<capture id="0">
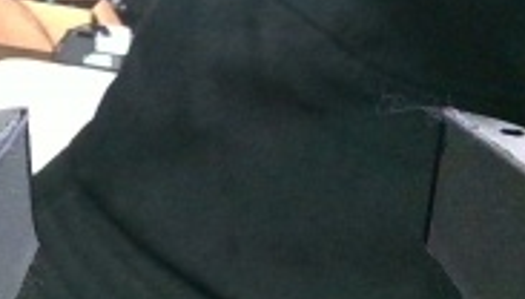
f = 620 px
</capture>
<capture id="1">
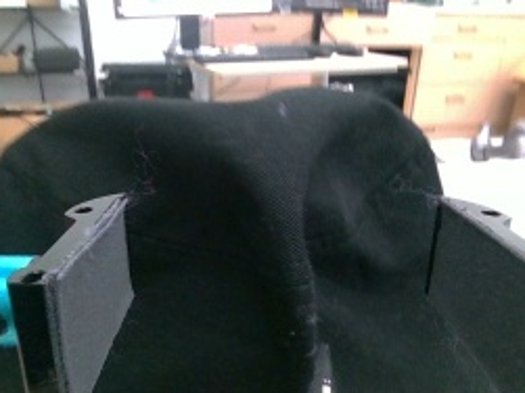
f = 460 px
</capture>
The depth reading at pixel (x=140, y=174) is 13.9 centimeters.
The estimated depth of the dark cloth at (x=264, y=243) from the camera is 11.8 centimeters.
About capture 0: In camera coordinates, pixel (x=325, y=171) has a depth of 18.1 centimeters.
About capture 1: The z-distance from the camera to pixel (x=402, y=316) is 16.7 centimeters.
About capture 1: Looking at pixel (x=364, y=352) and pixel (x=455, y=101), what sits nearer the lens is pixel (x=364, y=352).
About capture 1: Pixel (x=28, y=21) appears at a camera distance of 292.2 centimeters.
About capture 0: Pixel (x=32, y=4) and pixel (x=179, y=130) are 246.1 centimeters apart.
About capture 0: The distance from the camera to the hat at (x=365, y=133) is 18.0 centimeters.
